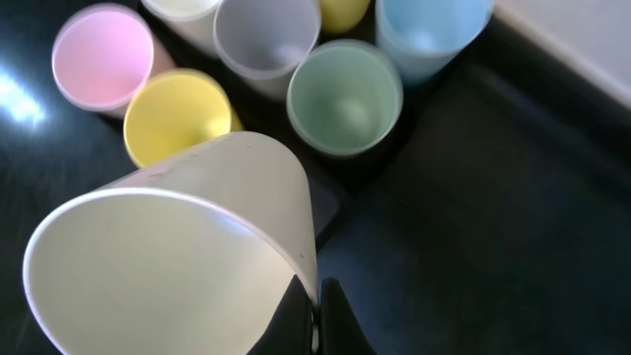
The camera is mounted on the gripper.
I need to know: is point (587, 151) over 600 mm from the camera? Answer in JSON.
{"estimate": false}
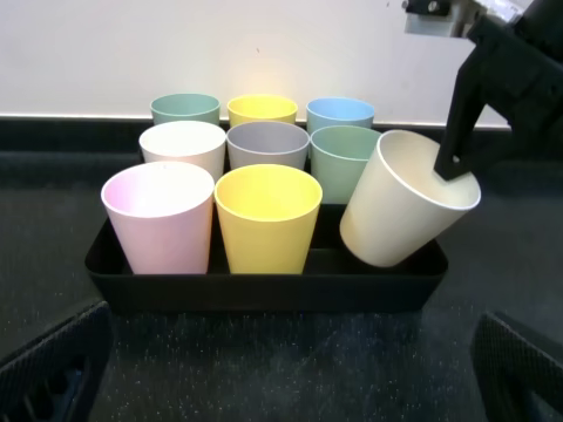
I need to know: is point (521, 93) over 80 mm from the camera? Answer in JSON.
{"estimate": true}
